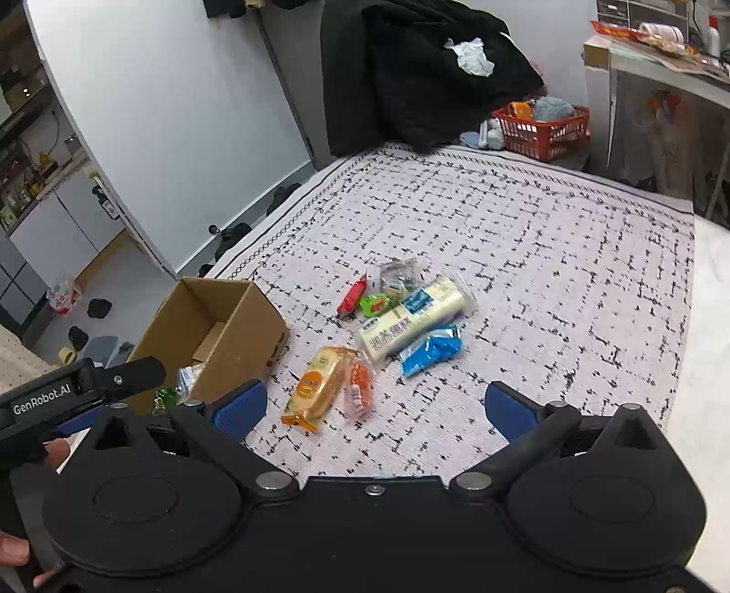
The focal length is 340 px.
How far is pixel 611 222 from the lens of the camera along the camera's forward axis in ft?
1.17

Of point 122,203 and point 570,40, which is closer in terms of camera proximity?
point 570,40

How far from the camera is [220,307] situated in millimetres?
415

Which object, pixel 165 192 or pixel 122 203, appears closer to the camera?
pixel 122 203

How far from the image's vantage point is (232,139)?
125.7 centimetres

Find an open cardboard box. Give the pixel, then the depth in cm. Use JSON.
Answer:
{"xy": [246, 328], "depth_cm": 32.8}

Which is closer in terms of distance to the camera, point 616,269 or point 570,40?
point 616,269

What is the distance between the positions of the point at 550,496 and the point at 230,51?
1.61 m

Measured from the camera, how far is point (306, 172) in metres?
1.62

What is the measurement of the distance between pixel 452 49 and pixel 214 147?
1081 millimetres

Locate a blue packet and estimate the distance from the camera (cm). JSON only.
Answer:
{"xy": [431, 349], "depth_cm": 31.0}

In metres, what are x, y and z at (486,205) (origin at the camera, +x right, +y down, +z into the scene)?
(0.155, -0.132, 0.446)

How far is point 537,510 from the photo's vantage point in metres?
0.04

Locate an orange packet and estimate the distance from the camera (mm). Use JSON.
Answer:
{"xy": [319, 386], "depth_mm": 314}

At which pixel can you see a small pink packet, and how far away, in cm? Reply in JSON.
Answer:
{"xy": [358, 387], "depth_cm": 30.0}

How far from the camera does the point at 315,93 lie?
125.8 centimetres

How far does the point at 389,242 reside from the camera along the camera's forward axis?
454 millimetres

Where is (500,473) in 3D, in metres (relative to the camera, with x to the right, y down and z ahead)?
(0.025, 0.035, 0.058)

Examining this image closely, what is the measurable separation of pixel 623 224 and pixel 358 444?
0.41 meters

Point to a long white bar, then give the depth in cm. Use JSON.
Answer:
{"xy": [410, 319], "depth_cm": 32.9}

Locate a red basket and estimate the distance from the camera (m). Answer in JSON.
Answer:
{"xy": [543, 127], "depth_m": 0.450}

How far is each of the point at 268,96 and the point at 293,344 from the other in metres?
1.39

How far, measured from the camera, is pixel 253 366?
1.105ft
